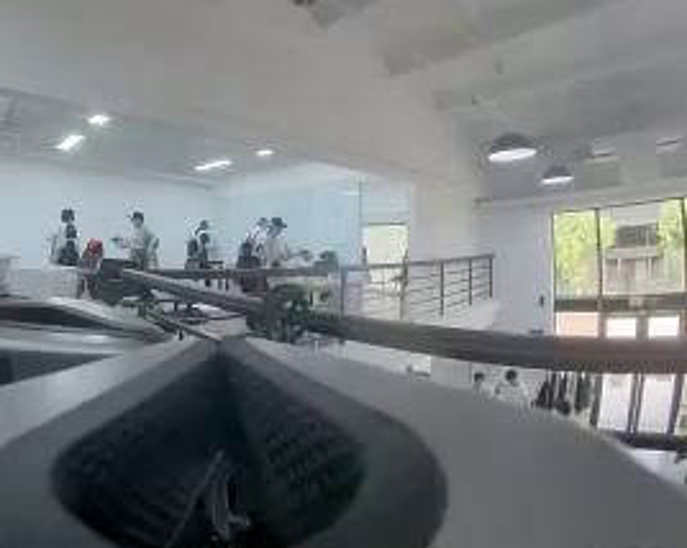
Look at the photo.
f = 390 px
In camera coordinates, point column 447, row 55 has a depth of 4.31 metres.
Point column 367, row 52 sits 4.54 metres from the camera.
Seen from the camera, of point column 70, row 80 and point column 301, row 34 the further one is point column 301, row 34.
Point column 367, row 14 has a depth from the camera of 3.68 metres.
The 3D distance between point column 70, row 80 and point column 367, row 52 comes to 3.73 metres.
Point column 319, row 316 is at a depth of 1.42 metres.
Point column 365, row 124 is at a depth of 4.58 metres.
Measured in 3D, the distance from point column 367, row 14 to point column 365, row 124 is 1.32 metres.
